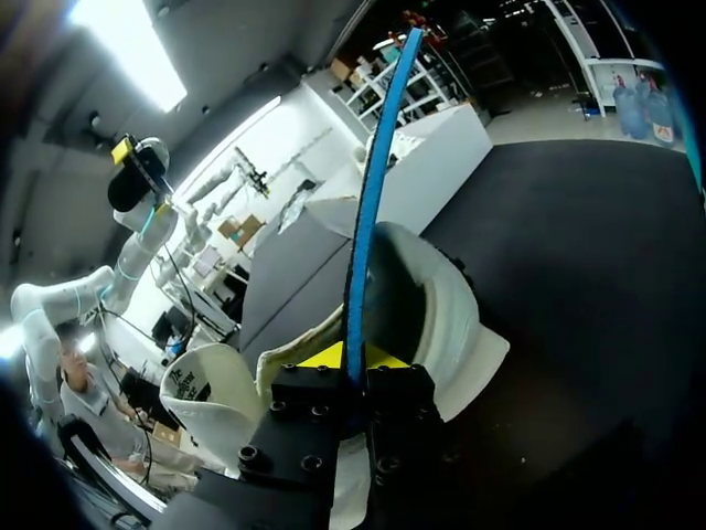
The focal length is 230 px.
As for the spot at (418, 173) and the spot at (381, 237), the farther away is the spot at (418, 173).
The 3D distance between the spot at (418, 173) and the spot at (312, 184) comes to 3.10 m.
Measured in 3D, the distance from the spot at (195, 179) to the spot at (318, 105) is 2.98 m.
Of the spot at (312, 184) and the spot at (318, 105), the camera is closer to the spot at (312, 184).
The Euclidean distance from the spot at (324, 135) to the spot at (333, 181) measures 4.09 m.
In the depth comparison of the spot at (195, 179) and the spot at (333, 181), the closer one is the spot at (333, 181).
